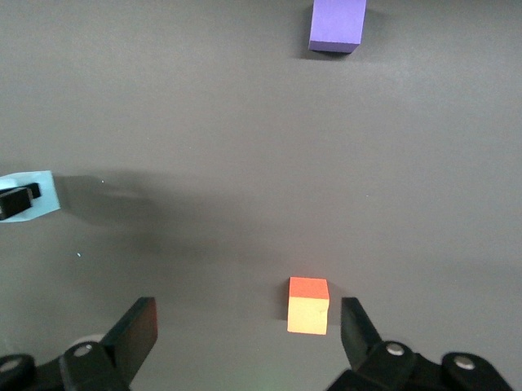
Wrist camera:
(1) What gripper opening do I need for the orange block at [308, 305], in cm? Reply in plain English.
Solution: Side to side, the width of the orange block at [308, 305] is about 6.0 cm.
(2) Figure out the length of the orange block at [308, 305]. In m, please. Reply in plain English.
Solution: Along its longest axis, the orange block at [308, 305] measures 0.084 m.
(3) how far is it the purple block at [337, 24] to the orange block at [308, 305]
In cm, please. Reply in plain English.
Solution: The distance separating the purple block at [337, 24] and the orange block at [308, 305] is roughly 37.6 cm.
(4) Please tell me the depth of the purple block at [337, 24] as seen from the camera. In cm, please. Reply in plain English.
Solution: From where the picture was taken, the purple block at [337, 24] is about 37.3 cm away.
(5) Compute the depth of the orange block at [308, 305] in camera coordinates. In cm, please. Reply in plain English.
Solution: Along the camera's viewing axis, the orange block at [308, 305] is 46.3 cm out.
